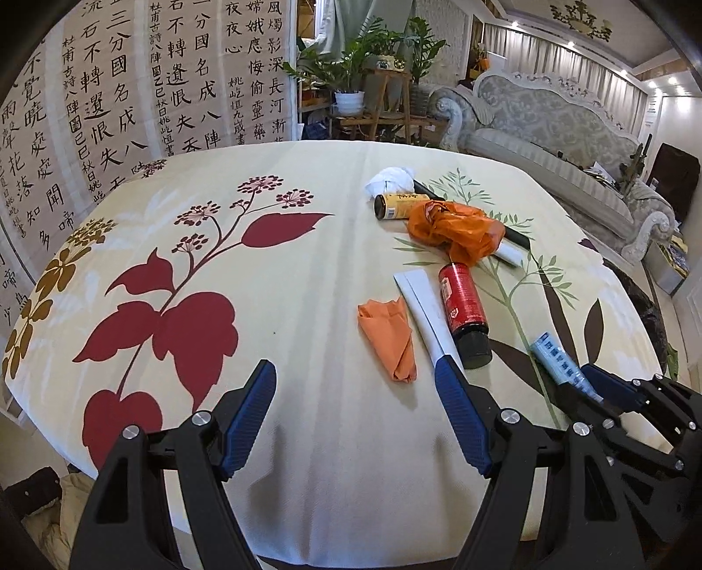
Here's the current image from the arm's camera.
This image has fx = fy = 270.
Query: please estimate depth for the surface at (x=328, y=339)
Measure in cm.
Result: 15.6
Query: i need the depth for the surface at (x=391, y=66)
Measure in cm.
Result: 99.3
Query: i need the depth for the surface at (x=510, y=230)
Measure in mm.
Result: 237
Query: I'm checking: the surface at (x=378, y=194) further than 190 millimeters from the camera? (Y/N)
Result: Y
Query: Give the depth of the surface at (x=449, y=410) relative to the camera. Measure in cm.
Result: 9.6
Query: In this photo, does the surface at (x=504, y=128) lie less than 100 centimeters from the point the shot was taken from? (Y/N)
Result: N
